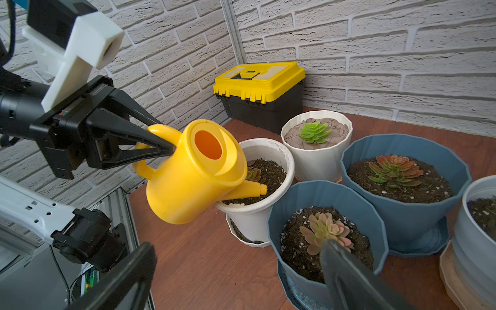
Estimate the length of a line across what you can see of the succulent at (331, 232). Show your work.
Actual span: about 6.3 cm
Opposite edges: (302, 234), (349, 231)
Apparent span = sqrt((349 - 302)^2 + (234 - 231)^2) = 47 px
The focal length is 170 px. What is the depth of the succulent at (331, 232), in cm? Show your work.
Distance = focal length * actual span / apparent span = 170 * 6.3 / 47 = 22.8 cm
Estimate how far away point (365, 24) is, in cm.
45.0
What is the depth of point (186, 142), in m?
0.196
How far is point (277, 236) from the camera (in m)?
0.269
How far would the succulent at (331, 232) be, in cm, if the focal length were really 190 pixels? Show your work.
Distance = focal length * actual span / apparent span = 190 * 6.3 / 47 = 25.5 cm
